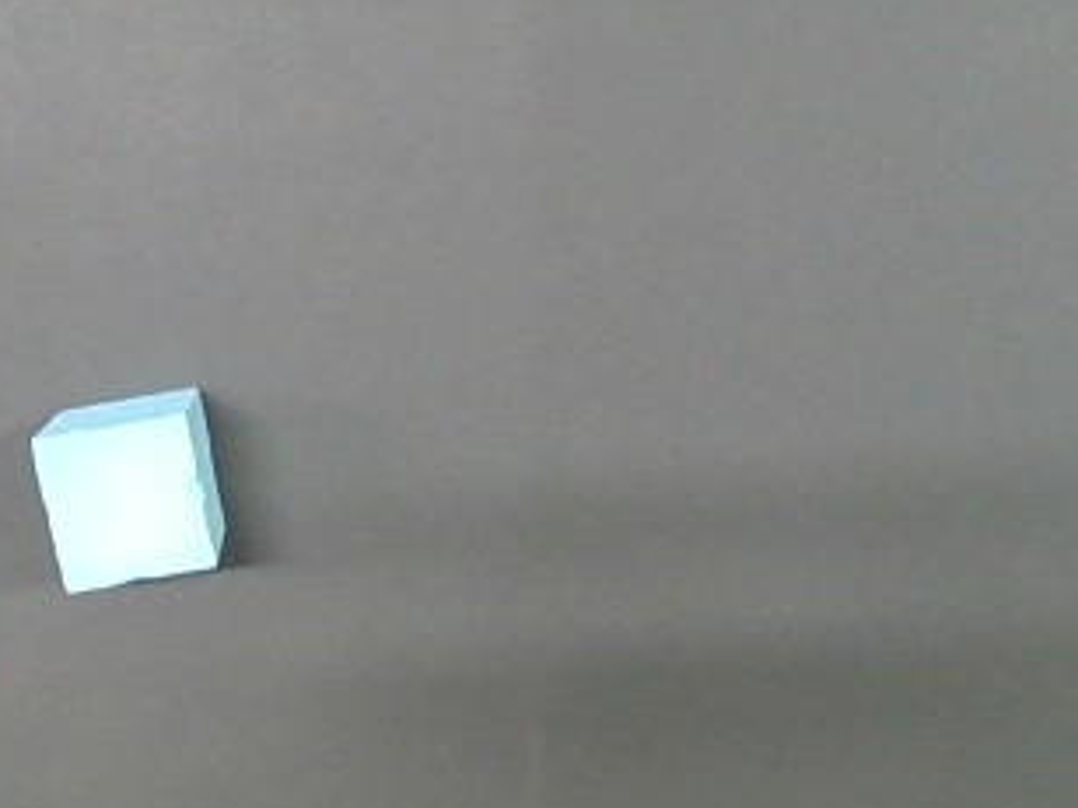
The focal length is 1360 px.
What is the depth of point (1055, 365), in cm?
56.2
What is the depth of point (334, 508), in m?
0.573
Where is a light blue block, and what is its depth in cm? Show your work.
Location: (127, 473)
Edges: (45, 505), (211, 475)
Apparent size = √((211 - 45)² + (505 - 475)²) = 169 px
Physical size ≈ 6.3 cm
Depth = focal length · physical size / apparent size = 1360 · 6.3 / 169 = 50.7 cm
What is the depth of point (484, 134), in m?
0.543
